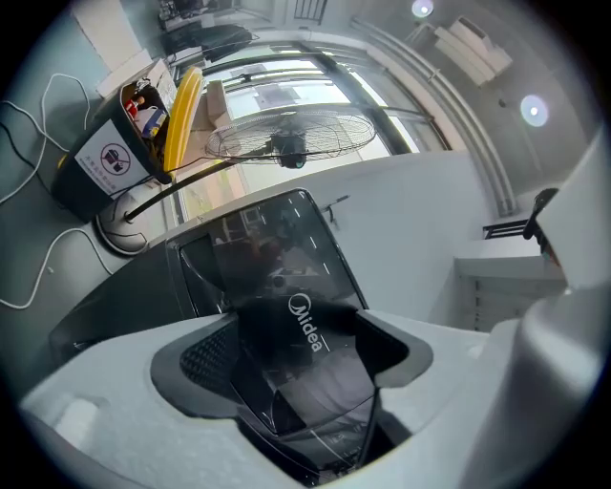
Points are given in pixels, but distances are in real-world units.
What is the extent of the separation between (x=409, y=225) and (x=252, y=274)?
50.97 inches

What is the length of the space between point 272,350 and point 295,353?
19 mm

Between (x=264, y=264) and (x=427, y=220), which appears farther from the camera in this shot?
(x=427, y=220)

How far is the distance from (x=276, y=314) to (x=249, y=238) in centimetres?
6.5

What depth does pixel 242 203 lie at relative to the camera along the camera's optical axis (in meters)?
0.802

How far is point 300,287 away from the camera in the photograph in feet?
0.362

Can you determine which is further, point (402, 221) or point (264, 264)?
point (402, 221)

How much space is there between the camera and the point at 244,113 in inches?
49.26

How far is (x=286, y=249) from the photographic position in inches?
4.56

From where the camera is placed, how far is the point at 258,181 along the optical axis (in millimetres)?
1201

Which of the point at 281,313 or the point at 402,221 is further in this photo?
the point at 402,221

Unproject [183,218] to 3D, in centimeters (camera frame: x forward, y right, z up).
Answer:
(102.7, -103.0, 20.3)

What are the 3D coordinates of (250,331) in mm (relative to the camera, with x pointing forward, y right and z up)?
(99, -42, -71)

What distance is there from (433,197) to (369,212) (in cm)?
88.9

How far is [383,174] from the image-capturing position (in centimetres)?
102.1

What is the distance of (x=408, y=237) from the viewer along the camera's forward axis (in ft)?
3.318

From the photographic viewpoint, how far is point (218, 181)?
1.172 metres

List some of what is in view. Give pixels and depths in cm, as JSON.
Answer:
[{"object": "standing fan", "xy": [291, 142], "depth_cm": 61.7}]
